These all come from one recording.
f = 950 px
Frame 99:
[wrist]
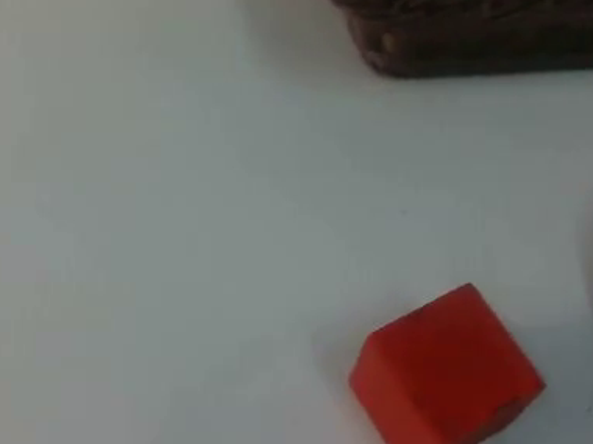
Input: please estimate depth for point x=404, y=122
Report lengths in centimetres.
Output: 47
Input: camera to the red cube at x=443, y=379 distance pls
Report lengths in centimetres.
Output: 35
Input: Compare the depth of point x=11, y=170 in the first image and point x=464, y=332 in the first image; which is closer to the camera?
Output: point x=464, y=332 in the first image
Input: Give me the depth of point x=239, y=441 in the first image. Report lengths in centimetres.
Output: 38
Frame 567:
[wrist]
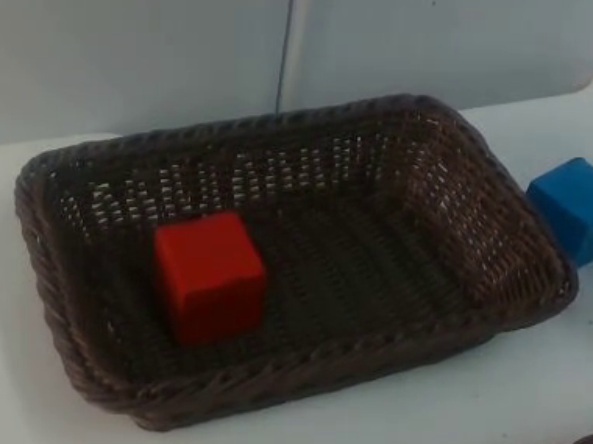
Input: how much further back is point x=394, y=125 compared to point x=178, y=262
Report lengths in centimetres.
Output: 12
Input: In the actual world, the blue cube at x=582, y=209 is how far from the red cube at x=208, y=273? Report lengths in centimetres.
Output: 25
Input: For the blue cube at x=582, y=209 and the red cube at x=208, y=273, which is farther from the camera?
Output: blue cube
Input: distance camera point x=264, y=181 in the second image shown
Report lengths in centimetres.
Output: 62
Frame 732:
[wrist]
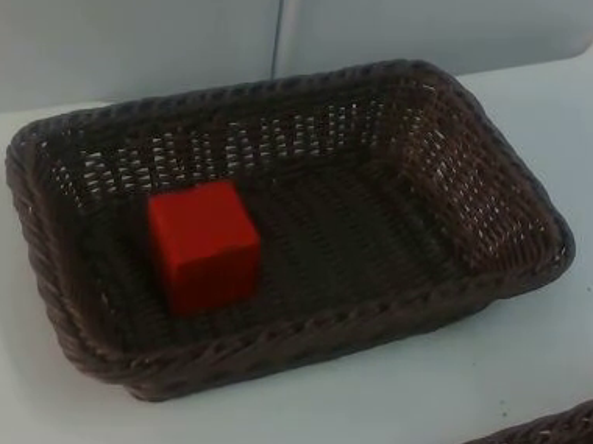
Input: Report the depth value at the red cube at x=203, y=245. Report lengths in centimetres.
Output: 51
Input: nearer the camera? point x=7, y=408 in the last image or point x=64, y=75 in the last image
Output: point x=7, y=408 in the last image
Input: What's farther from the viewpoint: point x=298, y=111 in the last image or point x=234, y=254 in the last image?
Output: point x=298, y=111 in the last image
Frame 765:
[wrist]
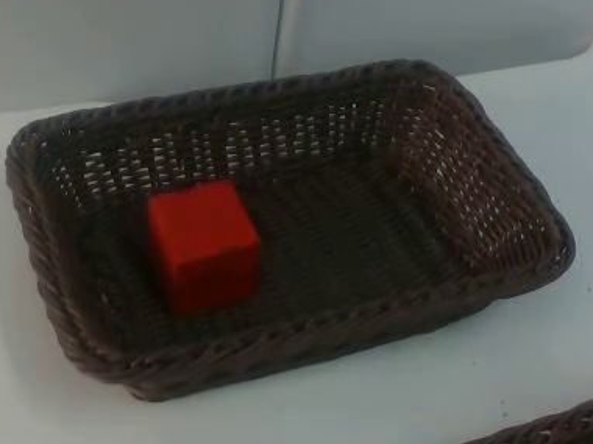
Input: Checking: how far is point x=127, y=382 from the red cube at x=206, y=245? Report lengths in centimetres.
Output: 9
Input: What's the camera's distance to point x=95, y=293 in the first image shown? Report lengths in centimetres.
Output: 40
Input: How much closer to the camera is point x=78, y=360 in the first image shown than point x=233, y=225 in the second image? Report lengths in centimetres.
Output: 16
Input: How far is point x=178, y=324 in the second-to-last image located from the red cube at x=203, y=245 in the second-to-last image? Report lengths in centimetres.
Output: 6
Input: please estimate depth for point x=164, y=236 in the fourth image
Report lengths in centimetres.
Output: 51
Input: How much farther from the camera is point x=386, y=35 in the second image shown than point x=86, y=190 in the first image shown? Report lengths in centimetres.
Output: 29
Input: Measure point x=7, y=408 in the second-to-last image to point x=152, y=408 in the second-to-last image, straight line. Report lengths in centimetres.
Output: 8
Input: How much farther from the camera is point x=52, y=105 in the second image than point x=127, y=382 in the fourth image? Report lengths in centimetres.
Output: 21
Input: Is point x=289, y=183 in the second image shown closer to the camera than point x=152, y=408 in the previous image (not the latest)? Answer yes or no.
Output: no
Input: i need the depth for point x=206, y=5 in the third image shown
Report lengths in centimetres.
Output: 66
